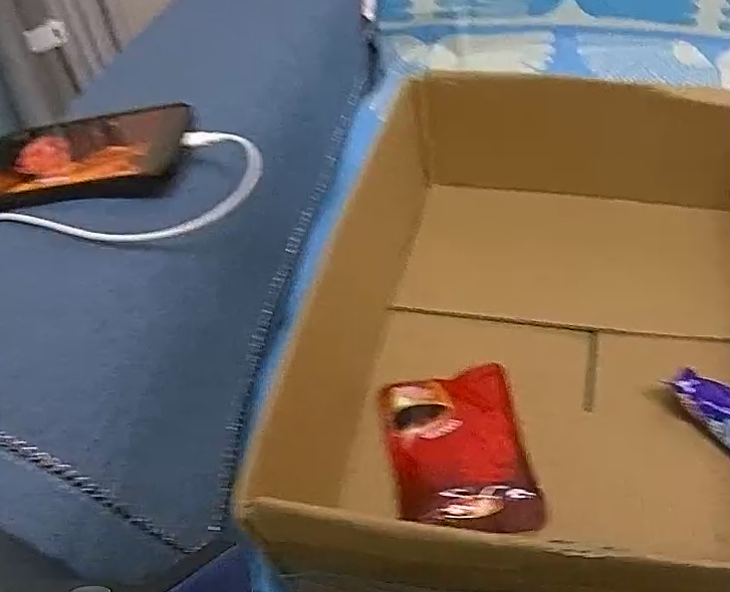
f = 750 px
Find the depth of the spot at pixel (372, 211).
About 45.0 cm.
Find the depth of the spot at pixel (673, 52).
About 68.5 cm.
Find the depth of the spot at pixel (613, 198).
About 52.4 cm.
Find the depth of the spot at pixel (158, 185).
About 41.4 cm.
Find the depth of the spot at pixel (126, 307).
About 37.9 cm.
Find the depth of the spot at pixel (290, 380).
About 34.4 cm.
